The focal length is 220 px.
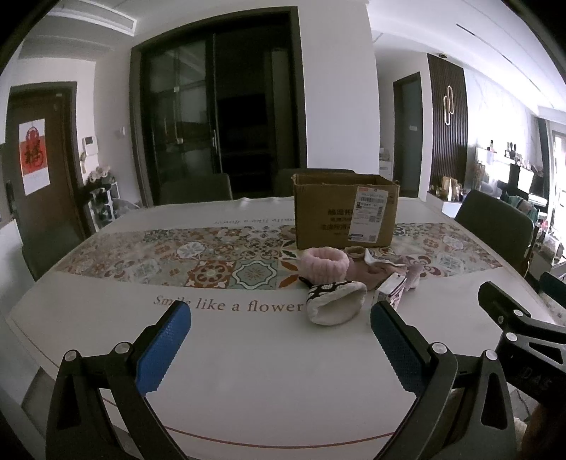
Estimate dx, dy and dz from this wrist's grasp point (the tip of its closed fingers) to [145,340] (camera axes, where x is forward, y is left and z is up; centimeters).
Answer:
(-6.3, 5.4, -0.5)

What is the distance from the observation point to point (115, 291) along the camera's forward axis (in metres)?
0.372

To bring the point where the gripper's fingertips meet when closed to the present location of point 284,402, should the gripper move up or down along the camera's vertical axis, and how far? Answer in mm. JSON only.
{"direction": "down", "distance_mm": 147}

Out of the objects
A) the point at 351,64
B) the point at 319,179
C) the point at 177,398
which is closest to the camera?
the point at 177,398

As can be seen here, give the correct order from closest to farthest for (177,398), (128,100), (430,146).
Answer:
(177,398) < (128,100) < (430,146)

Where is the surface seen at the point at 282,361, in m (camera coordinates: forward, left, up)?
(0.250, -0.002, -0.155)

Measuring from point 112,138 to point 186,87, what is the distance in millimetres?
907

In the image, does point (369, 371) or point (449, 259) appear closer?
point (369, 371)

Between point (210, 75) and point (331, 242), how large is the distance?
5.968ft

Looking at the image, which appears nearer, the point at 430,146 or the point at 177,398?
the point at 177,398

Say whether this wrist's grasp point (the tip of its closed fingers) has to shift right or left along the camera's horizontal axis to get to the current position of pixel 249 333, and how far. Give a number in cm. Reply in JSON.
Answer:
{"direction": "left", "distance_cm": 4.4}

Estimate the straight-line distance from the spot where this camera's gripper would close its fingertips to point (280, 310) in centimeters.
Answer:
21.7

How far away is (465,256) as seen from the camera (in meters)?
0.416

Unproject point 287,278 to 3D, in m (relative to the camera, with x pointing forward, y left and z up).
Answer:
(0.411, -0.013, -0.072)

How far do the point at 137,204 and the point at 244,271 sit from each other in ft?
6.475

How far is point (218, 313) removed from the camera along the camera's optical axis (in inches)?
13.07

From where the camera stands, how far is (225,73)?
1.414m

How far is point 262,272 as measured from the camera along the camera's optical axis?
0.429m

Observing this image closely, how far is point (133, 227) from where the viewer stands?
28.04 inches

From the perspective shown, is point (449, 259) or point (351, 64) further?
point (351, 64)

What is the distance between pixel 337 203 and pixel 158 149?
76.65 inches

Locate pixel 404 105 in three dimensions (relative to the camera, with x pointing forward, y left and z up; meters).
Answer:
(2.618, -2.035, 2.215)

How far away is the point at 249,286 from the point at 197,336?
0.456 feet

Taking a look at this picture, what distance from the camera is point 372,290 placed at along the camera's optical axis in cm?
35.7

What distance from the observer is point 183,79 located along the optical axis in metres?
1.393

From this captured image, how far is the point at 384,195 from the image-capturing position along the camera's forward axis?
16.79 inches

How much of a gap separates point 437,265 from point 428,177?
265.1 cm
